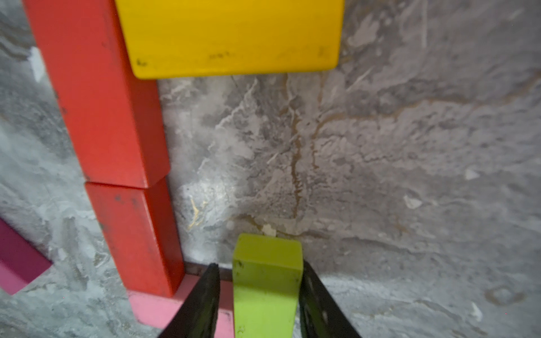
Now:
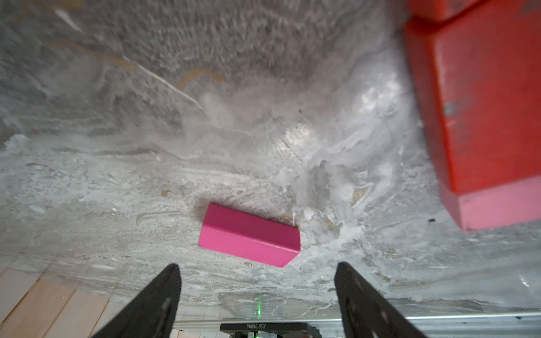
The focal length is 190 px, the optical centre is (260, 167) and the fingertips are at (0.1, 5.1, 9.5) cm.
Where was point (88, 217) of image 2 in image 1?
out of view
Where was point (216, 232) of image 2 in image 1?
out of view
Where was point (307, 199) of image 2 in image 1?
[61, 241]
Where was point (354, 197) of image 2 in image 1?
[96, 258]
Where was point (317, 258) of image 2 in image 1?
[69, 305]
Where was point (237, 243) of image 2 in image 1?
out of view
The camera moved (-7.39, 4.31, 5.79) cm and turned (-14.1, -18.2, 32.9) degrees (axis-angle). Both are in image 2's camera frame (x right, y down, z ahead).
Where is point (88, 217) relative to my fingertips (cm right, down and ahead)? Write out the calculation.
Match in image 1: out of view, so can't triangulate
Estimated depth ≈ 14.4 cm
Right of the camera ≈ -13.1 cm
Down from the camera ≈ 3.6 cm
From the fingertips = (right, down, depth) - fingertips = (-13.1, 3.6, 14.4) - (0.1, 5.1, 9.5) = (-13.2, -1.5, 4.9) cm
Between the fingers? no
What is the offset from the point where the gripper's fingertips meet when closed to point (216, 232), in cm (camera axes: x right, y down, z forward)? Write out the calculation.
Match in image 1: out of view, so can't triangulate
Estimated depth ≈ 10.7 cm
Right of the camera ≈ -2.5 cm
Down from the camera ≈ 3.4 cm
From the fingertips = (right, down, depth) - fingertips = (-2.5, 3.4, 10.7) - (0.1, 5.1, 9.5) = (-2.6, -1.7, 1.2) cm
Between the fingers? no
